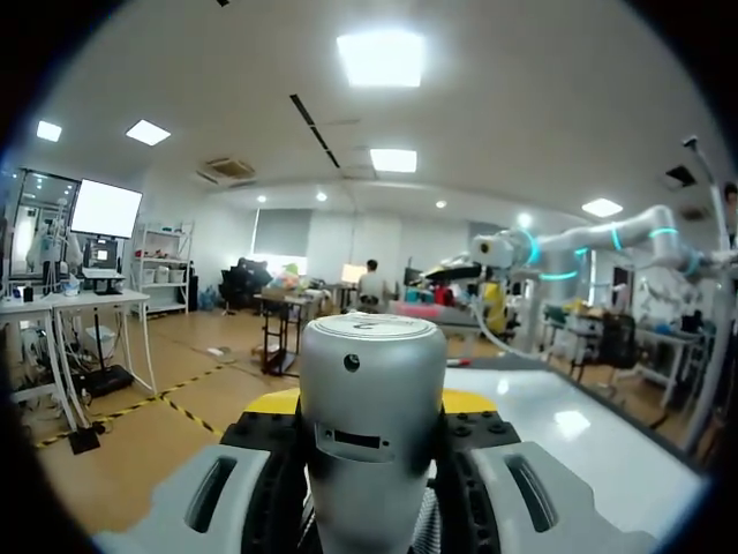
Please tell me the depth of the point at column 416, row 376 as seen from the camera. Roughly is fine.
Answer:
71 millimeters
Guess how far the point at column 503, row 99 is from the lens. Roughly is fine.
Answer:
1459 millimeters
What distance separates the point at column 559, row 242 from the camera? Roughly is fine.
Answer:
467 millimeters
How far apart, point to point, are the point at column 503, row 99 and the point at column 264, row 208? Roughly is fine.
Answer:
5240 millimeters
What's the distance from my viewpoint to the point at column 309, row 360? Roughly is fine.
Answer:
76 millimeters
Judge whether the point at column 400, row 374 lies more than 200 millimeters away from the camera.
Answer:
no
